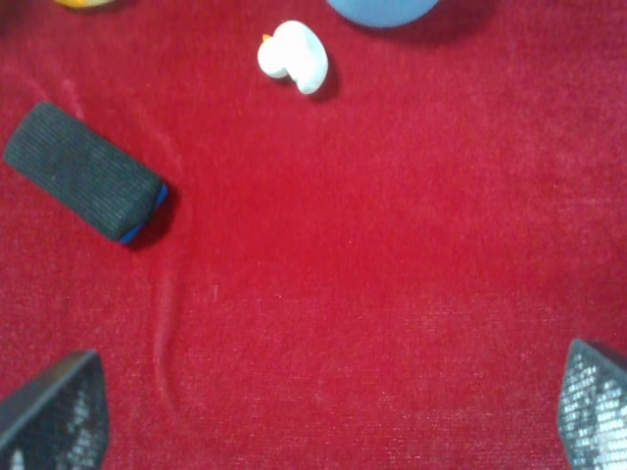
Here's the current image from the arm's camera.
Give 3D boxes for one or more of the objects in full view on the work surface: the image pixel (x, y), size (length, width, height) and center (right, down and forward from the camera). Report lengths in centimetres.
1. white duck figurine: [294, 51], [5.3, 3.8, 3.6], [-1.3, -13.0, 44.5] cm

